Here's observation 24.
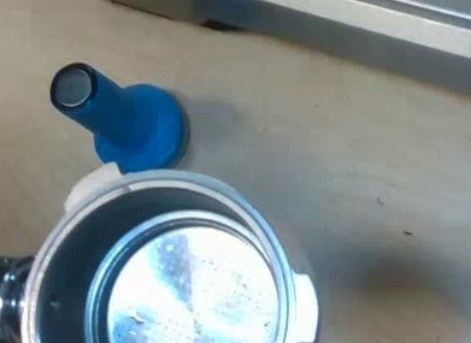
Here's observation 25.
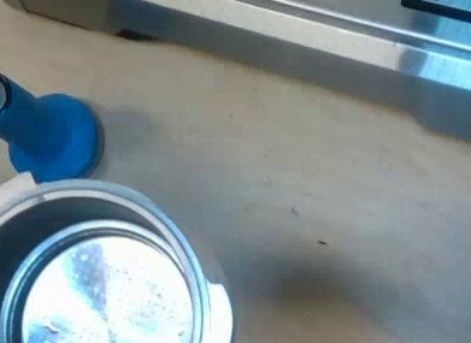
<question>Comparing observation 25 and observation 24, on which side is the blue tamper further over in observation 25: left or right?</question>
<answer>left</answer>
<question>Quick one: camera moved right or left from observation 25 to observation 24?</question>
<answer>left</answer>
